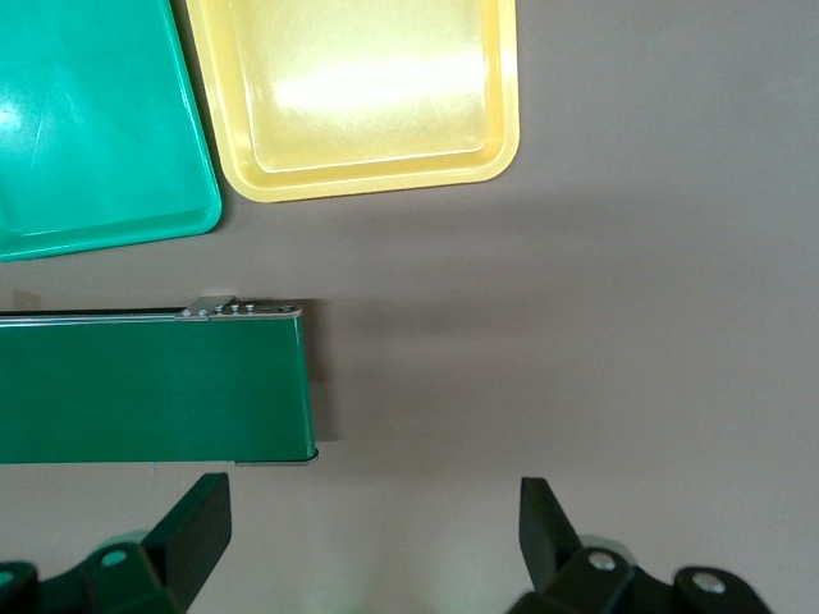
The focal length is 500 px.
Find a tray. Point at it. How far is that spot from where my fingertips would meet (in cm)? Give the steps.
Where the fingertips would meet: at (380, 489), depth ≈ 16.4 cm
Tray: at (339, 96), depth ≈ 44.6 cm
Forward = object depth − fingertip depth = 44.6 − 16.4 = 28.2 cm
Right of the fingertips ≈ -5.5 cm
Down from the fingertips ≈ -25.2 cm
Distance = √(forward² + right² + down²) = √(28.2² + (-5.5)² + (-25.2)²) = 38.2 cm
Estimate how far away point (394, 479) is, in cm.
58.0
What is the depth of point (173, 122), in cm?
45.6
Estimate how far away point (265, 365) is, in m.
0.461
